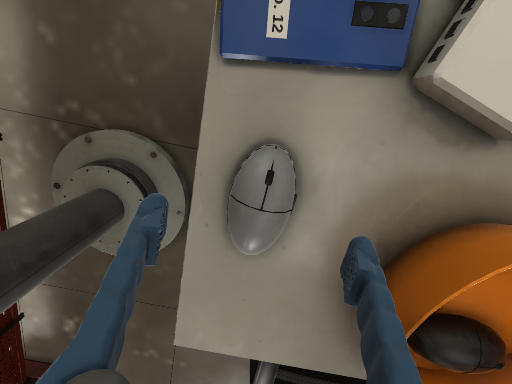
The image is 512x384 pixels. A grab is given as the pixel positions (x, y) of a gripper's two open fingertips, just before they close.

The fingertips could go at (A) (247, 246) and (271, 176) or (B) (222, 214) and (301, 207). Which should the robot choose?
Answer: B

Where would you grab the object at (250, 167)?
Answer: [[218, 195], [304, 206]]

